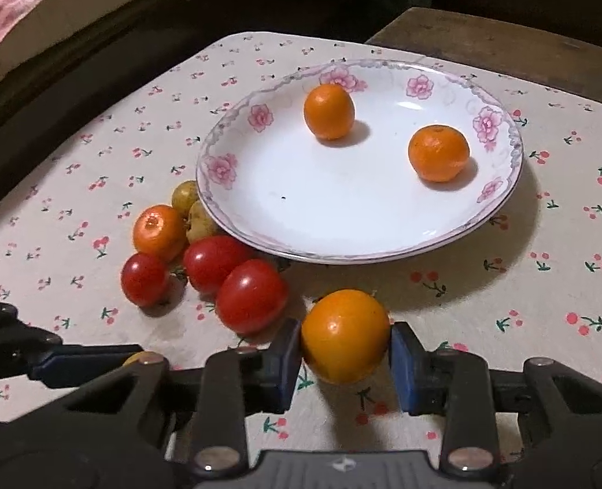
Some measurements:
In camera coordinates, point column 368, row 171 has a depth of 25.3 cm.
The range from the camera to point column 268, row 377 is 10.3 cm.
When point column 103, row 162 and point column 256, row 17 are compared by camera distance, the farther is point column 256, row 17.
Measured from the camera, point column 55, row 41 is 33.4 cm away.
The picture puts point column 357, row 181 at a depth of 25.0 cm.
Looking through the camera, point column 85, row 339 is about 21.8 cm away.
